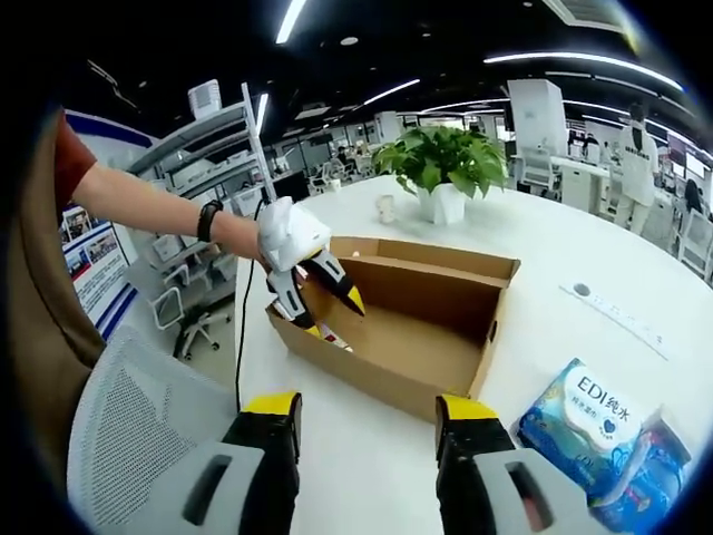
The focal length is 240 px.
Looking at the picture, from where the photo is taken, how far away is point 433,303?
33.2cm

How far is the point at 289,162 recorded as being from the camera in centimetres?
514.6

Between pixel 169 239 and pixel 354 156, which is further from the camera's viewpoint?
pixel 354 156

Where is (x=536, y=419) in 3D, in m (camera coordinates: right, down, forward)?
(0.157, 0.124, 0.152)

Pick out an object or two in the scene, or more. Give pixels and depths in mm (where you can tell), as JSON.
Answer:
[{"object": "white pot", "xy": [448, 206], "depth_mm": 632}, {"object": "round white table", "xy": [579, 256]}]

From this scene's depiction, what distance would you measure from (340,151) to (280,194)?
156.14 inches

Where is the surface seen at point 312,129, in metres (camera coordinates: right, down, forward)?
(-1.441, -4.037, 4.939)

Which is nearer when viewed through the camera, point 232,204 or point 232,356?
point 232,356

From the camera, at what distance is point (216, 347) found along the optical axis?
1581 mm

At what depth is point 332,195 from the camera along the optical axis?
4.802ft

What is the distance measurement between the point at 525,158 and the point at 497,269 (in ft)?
10.602

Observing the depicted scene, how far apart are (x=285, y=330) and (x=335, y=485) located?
0.217m

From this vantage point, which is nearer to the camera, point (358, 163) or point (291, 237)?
point (291, 237)

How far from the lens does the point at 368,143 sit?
215.55 inches

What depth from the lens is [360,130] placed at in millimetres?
5272

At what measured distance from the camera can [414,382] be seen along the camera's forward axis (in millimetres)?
190

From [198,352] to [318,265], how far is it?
1.954 metres

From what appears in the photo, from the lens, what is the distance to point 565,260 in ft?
1.310
